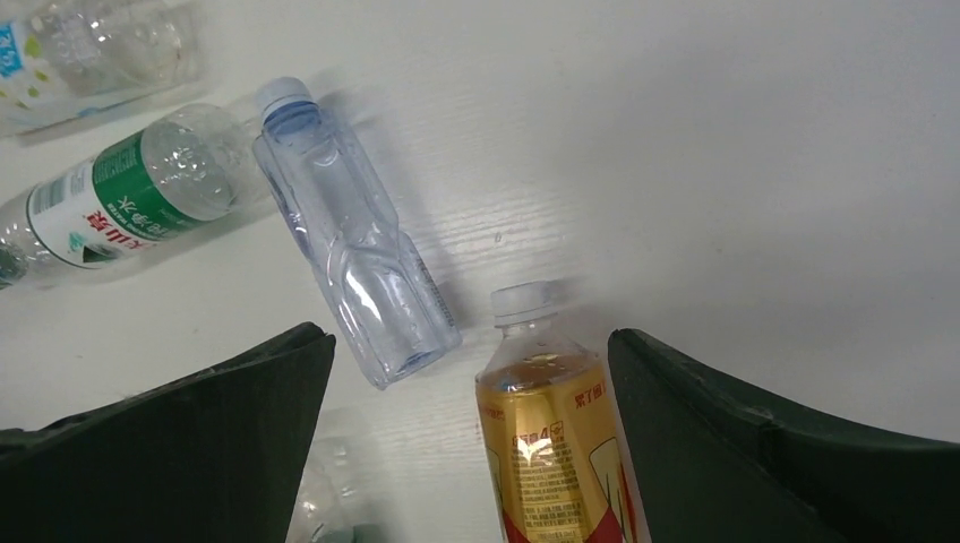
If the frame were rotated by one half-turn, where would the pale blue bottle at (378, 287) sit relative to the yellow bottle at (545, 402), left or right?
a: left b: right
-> b
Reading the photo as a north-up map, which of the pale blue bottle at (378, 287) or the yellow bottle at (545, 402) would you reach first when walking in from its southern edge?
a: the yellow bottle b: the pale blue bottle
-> a
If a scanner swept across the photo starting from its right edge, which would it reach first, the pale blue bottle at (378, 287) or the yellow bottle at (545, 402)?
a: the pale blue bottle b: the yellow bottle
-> b
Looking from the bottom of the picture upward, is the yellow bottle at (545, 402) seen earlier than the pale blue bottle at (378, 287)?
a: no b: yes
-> b
